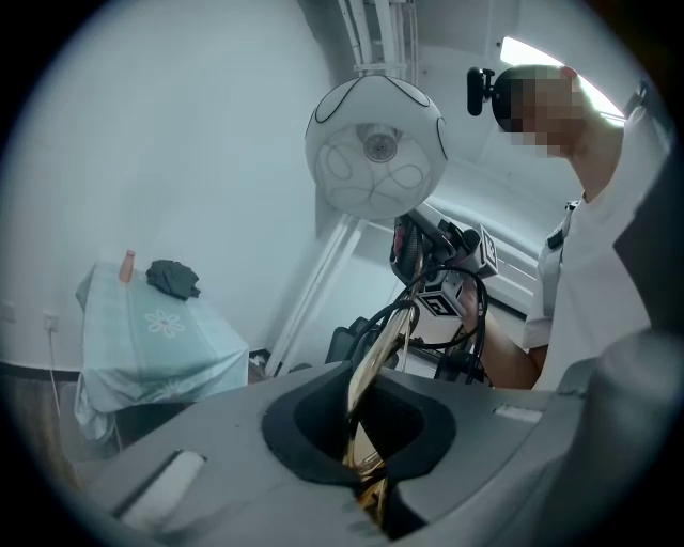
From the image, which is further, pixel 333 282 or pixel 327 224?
pixel 327 224

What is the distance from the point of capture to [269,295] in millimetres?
1516

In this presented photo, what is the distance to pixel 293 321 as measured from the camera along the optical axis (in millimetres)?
1460

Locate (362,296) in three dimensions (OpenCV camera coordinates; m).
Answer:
(0.171, 0.219, 1.534)

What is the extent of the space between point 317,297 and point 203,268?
94.3 centimetres

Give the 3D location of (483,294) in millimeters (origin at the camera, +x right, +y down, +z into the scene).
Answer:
(221, 33, 210)

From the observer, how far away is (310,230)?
67.36 inches

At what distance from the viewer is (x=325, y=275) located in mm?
1524

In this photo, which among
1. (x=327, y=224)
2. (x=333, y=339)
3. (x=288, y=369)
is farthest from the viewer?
(x=327, y=224)

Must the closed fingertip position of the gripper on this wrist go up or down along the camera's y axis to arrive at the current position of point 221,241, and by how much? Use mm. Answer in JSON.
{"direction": "up", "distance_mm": 263}

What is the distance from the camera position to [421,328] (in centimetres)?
177.8

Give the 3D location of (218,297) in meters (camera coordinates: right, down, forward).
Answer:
(-0.928, 0.175, 1.002)

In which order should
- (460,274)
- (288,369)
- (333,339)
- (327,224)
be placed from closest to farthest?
(460,274), (333,339), (288,369), (327,224)

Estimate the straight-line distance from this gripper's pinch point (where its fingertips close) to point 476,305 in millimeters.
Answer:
219

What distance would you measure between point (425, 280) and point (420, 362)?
1775mm

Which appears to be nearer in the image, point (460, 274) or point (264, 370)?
point (460, 274)

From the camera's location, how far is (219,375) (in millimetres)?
477

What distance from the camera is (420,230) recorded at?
0.215 m

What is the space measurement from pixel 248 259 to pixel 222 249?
234 millimetres

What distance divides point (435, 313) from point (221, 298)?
1336 mm

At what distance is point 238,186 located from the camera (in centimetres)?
84.8

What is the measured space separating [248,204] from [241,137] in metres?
0.439

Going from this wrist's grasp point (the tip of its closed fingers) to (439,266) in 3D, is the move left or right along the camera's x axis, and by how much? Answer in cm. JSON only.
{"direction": "right", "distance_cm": 12.5}

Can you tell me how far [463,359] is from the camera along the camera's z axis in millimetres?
1213

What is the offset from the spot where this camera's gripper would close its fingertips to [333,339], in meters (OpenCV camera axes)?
(-0.089, 0.431, 1.030)

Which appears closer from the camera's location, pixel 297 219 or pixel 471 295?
pixel 471 295

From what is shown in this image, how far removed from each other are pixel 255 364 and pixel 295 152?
6.781 feet
